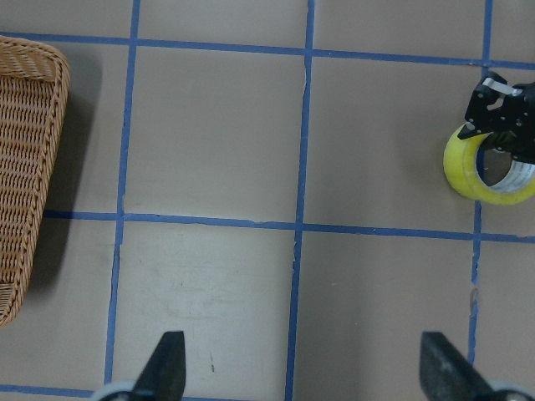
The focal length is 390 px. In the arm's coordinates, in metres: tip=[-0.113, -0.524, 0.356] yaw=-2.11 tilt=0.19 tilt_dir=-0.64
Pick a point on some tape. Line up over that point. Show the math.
Tape: pixel (515, 188)
Where the gripper would land: (277, 266)
Offset right in the picture ≈ 0.298 m
Offset up in the picture ≈ 0.093 m
Picture right, in the arm's axes = (cos(yaw), sin(yaw)) = (cos(-2.11), sin(-2.11)) = (-0.513, -0.858)
Picture up, in the arm's axes = (-sin(yaw), cos(yaw)) = (0.858, -0.513)
Move = offset right * picture right + offset up * picture up = 0.298 * (-0.513, -0.858) + 0.093 * (0.858, -0.513) = (-0.073, -0.303) m
Target = tip + move = (-0.113, -0.524) + (-0.073, -0.303) = (-0.186, -0.827) m
Distance to move = sqrt((-0.073)^2 + (-0.303)^2) = 0.312 m
Lined up before the move (within 0.02 m)? 0.312 >= 0.02, so no
